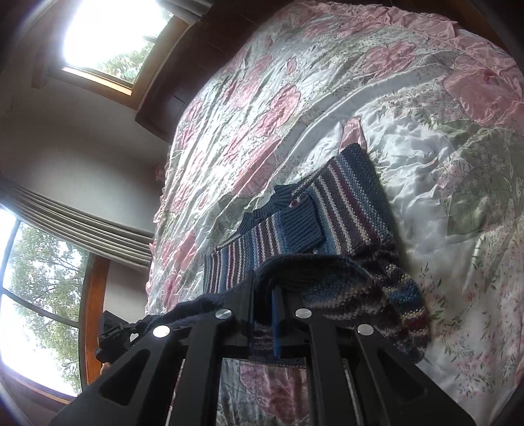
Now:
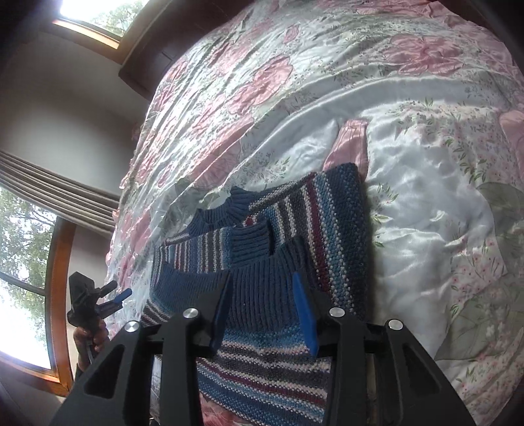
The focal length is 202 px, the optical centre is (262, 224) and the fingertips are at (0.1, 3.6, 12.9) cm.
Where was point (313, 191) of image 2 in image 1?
[336, 165]
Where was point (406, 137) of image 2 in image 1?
[384, 118]
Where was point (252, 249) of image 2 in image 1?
[301, 218]
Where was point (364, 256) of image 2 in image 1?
[379, 193]
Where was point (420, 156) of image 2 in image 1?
[395, 126]
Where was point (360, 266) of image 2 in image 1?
[379, 200]
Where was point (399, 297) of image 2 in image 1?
[406, 204]
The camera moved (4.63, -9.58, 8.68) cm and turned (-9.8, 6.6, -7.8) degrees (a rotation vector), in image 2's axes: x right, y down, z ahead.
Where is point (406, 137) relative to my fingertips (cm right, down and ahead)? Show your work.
In image 1: (384, 118)
Lens distortion: too large to triangulate
Estimated depth ≈ 15.4 cm
Right of the camera ≈ 14.9 cm
Down from the camera ≈ -8.9 cm
Offset = (right, down, depth) − fingertips = (14.9, -8.9, 15.4) − (0.1, 3.6, 12.9) = (14.8, -12.5, 2.5) cm
Would closing now pinch that exact spot? no
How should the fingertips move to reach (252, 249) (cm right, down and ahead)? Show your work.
In image 1: (301, 218)
Lens distortion: small
With the camera's turn undone = (301, 218) rotated by (9.8, -6.6, 7.8) degrees = (281, 187)
Disparity in y = 187 − 249 = -62 px
Pixels from centre = 187 − 224 = -37 px
Depth = (focal length × move down − pixels from centre × move ahead) ÷ disparity = (202 × (-9.58) − (-37) × 8.68) ÷ (-62) = (-1935.16 − (-321.16)) ÷ (-62) = -1614 ÷ (-62) = 26.0 cm
Right of the camera = (x − centre x) × depth ÷ focal length = (252 − 262) × 26.0 ÷ 202 = -1.3 cm
Down from the camera = (y − centre y) × depth ÷ focal length = (249 − 224) × 26.0 ÷ 202 = 3.2 cm
Offset = (right, down, depth) − fingertips = (-1.3, 3.2, 26.0) − (0.1, 3.6, 12.9) = (-1.4, -0.4, 13.1) cm
Would closing now pinch that exact spot? no
